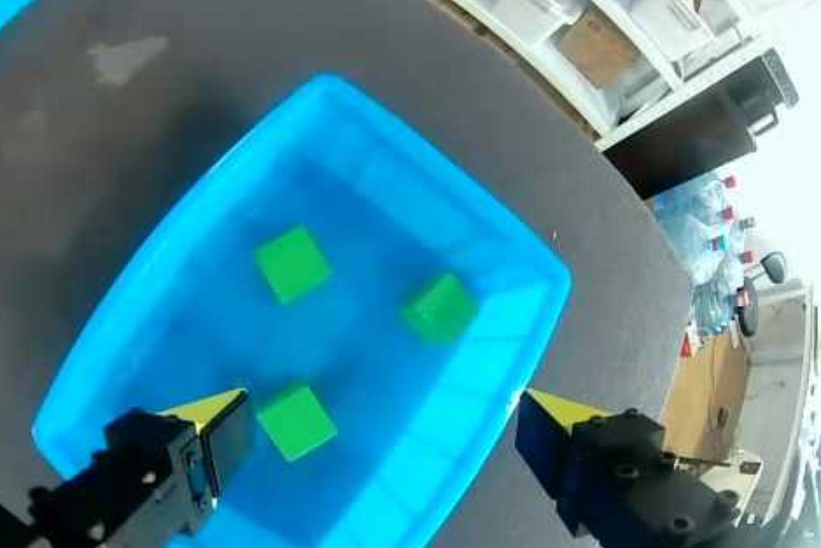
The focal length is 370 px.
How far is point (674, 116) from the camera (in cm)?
105.2
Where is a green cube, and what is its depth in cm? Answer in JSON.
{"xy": [291, 261], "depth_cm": 17.4}
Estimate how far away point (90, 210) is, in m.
0.17
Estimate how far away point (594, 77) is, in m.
1.25
